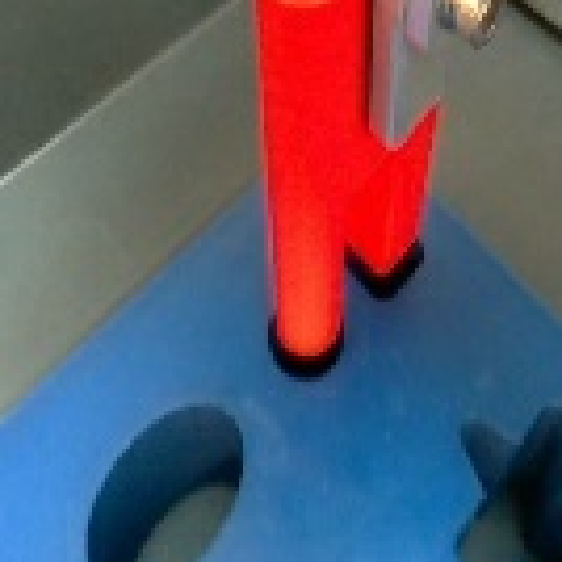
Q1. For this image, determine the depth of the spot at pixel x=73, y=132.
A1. Looks like 30.0 cm.

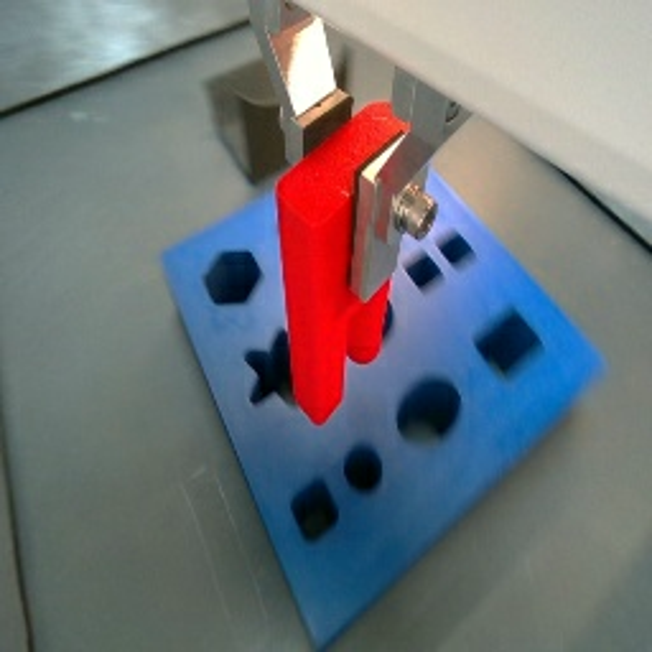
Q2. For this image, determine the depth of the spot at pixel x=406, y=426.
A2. Looks like 28.5 cm.

